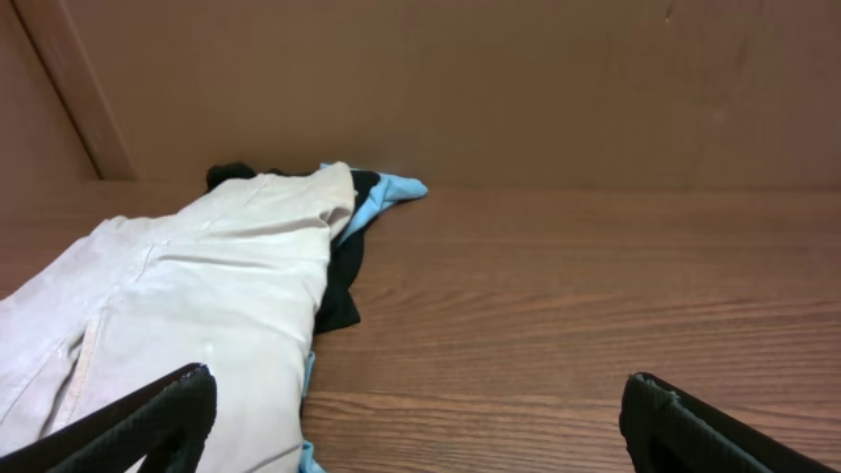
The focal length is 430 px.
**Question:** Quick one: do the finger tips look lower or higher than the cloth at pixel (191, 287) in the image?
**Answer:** Lower.

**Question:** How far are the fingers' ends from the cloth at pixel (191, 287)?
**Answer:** ~11.2 inches.

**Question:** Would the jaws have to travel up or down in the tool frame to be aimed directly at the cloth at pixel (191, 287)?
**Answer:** Down.

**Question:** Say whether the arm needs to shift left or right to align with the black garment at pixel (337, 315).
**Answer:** Left.

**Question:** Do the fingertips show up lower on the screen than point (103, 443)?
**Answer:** No.

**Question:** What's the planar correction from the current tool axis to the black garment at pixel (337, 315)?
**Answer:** Left by 2.9 inches, down by 5.7 inches.

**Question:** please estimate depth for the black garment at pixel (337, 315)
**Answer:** ~14.2 inches.

